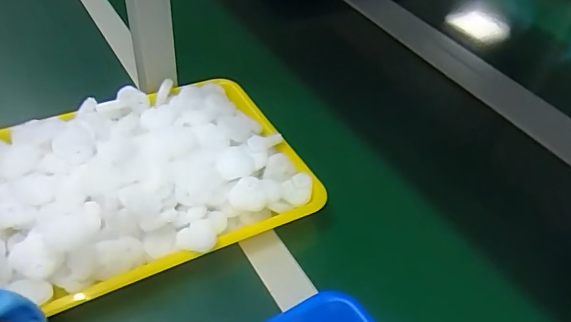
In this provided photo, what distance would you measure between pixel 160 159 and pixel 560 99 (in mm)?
986

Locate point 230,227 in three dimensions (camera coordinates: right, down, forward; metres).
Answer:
(-0.054, 0.064, 0.463)

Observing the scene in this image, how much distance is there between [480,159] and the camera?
81.1cm

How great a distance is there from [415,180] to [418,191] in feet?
0.069

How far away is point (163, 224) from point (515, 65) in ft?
3.409

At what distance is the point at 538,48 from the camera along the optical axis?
1131 millimetres

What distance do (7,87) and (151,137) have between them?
1.934 feet

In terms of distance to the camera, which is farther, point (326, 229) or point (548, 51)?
point (548, 51)

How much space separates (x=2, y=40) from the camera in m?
0.883

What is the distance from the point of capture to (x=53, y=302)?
0.383 meters

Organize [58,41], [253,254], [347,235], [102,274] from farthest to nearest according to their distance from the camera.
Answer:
1. [347,235]
2. [58,41]
3. [253,254]
4. [102,274]

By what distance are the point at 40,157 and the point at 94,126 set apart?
0.187 feet

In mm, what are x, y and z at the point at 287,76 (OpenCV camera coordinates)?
(4, -180, 1038)

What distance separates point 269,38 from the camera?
0.976 m

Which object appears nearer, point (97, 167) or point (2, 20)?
point (97, 167)

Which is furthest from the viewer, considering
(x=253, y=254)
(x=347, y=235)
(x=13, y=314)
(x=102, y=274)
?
(x=347, y=235)

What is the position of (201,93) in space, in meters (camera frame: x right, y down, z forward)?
(-0.096, -0.077, 0.554)

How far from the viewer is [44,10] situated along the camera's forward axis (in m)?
0.811

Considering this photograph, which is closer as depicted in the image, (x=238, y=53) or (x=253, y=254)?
(x=253, y=254)

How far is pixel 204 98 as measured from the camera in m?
0.547

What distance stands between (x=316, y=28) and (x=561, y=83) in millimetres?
595

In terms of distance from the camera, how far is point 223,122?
1.696ft

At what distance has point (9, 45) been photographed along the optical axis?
2.884 ft
